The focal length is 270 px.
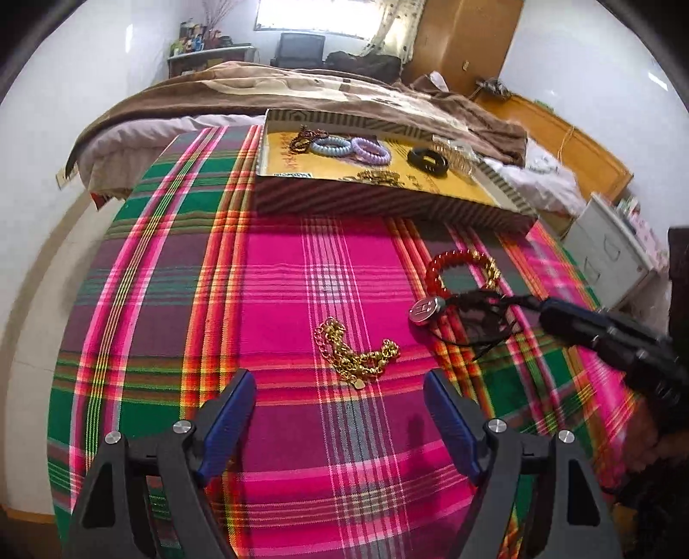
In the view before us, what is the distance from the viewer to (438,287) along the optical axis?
0.180m

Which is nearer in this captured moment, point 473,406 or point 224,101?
point 473,406

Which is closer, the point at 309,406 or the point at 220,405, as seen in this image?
the point at 220,405

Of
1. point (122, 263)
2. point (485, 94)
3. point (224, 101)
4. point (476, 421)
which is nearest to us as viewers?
point (476, 421)

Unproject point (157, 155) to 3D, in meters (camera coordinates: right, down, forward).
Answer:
(-0.417, -0.330, 0.425)

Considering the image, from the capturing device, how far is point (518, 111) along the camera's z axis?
118.3 cm

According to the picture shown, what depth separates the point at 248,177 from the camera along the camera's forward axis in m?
0.230

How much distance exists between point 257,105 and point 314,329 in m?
0.657

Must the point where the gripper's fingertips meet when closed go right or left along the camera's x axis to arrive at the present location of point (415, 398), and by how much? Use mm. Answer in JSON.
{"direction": "right", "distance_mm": 40}

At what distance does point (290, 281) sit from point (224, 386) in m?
0.076

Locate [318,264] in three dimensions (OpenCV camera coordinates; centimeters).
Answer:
(-1.5, -2.4, 17.5)

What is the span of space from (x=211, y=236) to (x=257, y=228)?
3.5 centimetres

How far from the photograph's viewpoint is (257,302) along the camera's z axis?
0.489 feet

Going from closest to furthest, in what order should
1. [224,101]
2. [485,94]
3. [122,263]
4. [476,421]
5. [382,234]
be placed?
[476,421], [122,263], [382,234], [224,101], [485,94]

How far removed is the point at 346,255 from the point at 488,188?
0.298 m

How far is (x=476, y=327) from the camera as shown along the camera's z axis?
16.9 cm

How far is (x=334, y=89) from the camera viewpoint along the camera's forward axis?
2.830ft

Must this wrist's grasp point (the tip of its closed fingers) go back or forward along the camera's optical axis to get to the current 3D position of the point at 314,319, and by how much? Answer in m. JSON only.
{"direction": "forward", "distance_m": 0.019}

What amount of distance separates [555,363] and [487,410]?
9.8cm

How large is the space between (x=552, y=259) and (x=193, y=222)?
408 mm

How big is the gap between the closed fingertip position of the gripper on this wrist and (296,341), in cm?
2.8

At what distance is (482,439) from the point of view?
0.220ft

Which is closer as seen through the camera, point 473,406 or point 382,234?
point 473,406

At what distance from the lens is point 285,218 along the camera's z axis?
0.651 feet

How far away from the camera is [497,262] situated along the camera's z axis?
0.735 feet

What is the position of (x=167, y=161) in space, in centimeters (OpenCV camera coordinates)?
(-21.1, -17.0, 23.6)

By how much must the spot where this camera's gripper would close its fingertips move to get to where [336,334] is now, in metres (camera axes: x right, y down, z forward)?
(-0.003, -0.017, 0.013)
